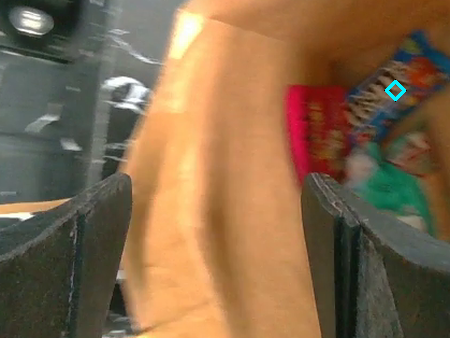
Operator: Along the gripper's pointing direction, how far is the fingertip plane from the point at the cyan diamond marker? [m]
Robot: 0.223 metres
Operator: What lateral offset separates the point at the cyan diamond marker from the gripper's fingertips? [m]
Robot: Right 0.172 metres
